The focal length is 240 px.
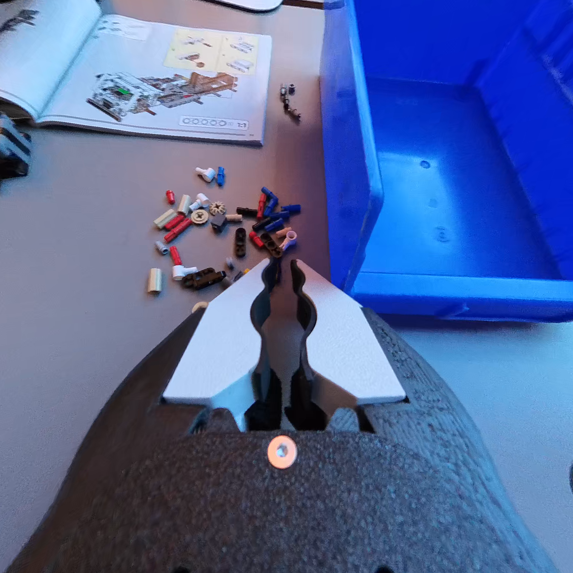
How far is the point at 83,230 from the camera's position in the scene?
175 millimetres

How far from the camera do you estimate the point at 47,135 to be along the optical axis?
0.21 metres

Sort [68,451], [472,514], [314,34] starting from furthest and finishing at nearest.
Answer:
[314,34]
[68,451]
[472,514]

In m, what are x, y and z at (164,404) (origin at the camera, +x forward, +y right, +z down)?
(0.062, -0.032, 0.031)

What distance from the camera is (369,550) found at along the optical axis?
0.04 meters

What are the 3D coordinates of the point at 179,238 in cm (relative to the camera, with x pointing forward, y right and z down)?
(17.9, -8.0, -3.5)

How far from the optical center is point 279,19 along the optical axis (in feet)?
1.00

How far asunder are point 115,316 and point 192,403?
12.6 centimetres

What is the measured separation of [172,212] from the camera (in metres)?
0.18

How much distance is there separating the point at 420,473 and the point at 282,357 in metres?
0.11

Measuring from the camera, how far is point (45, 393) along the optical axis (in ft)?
0.45

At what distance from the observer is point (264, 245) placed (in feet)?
0.58

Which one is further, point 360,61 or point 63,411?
point 63,411

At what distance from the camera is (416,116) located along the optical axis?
0.25 meters

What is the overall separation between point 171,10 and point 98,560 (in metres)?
0.47

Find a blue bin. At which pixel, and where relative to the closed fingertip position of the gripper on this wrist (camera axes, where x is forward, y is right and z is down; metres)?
[449,186], offset (0.064, 0.148, -0.075)

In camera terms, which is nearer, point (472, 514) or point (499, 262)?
point (472, 514)

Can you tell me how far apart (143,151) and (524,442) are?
34.7 cm
